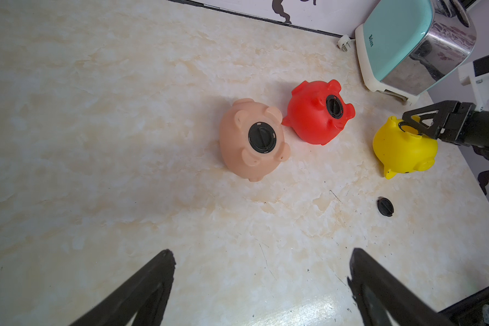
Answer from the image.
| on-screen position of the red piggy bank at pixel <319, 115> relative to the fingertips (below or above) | above |
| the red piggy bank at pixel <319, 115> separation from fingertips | 27.3 cm |
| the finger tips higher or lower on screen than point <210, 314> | higher |
